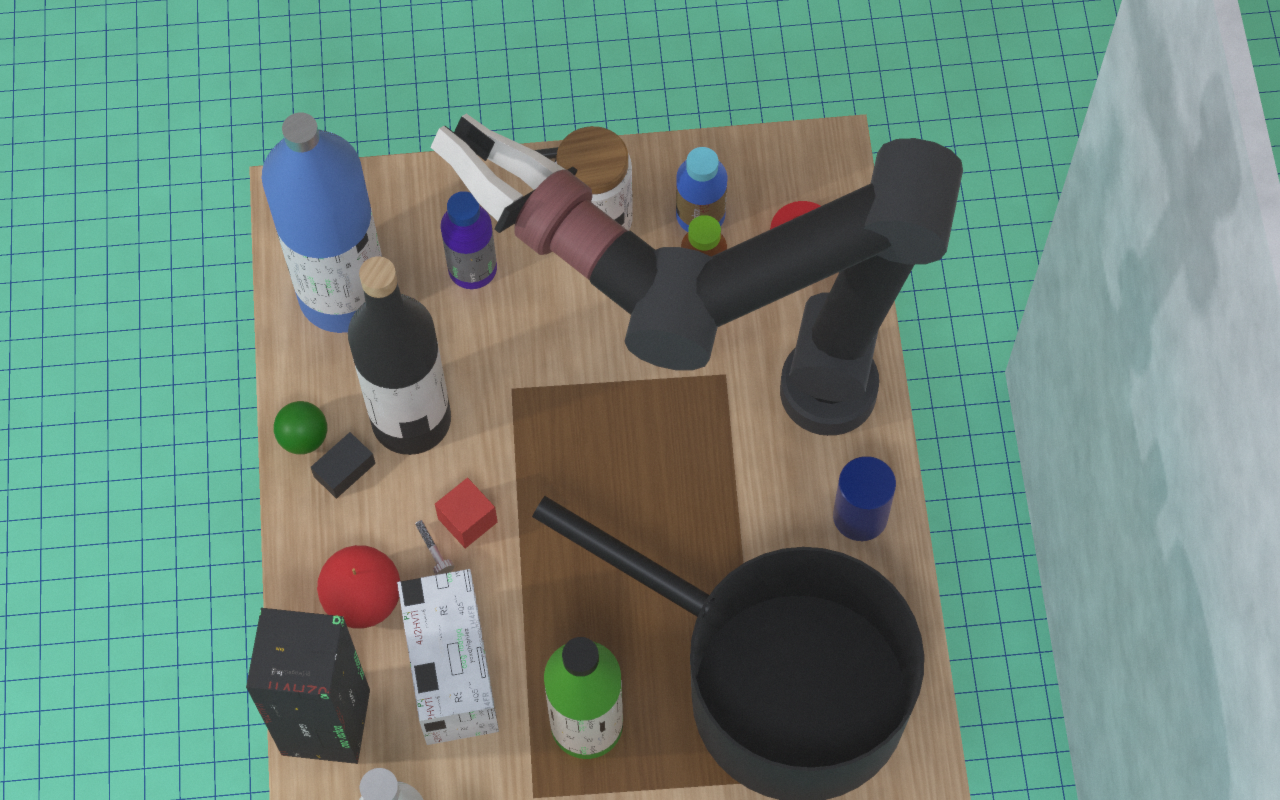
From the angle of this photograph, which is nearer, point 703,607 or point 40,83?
point 703,607

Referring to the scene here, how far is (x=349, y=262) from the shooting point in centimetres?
220.0

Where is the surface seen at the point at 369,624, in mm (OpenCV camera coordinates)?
(-242, 201, 2164)

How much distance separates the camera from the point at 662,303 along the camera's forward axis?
1914 millimetres

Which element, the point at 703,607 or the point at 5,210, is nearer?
the point at 703,607

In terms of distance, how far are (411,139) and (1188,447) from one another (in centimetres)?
134.7

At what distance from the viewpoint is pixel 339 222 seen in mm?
2130

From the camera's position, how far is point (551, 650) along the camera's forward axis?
7.176 ft

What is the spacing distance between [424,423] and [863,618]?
0.437 meters

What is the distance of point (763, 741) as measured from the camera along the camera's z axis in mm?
2147

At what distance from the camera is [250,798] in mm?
2839

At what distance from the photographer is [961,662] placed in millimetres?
2901

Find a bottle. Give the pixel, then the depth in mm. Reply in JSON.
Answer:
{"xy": [468, 242], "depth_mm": 2254}

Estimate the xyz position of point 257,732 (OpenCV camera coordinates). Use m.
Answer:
(-0.454, 0.395, 2.872)

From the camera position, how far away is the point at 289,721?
6.703ft

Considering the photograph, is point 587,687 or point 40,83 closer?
point 587,687

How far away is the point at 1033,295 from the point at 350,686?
1.109m

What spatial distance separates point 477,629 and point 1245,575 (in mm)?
659
